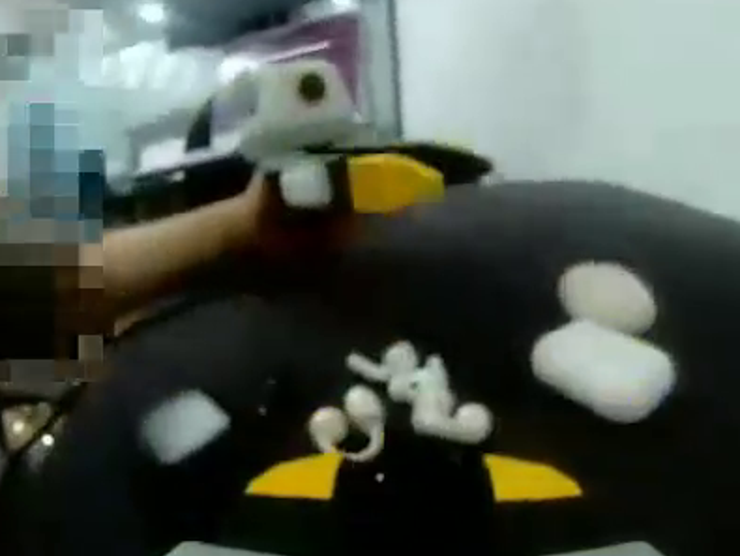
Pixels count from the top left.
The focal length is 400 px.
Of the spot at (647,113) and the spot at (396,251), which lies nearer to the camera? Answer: the spot at (396,251)
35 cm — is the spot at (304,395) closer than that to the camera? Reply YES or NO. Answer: YES
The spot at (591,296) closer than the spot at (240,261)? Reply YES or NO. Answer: YES
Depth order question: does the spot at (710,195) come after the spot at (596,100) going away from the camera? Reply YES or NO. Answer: NO
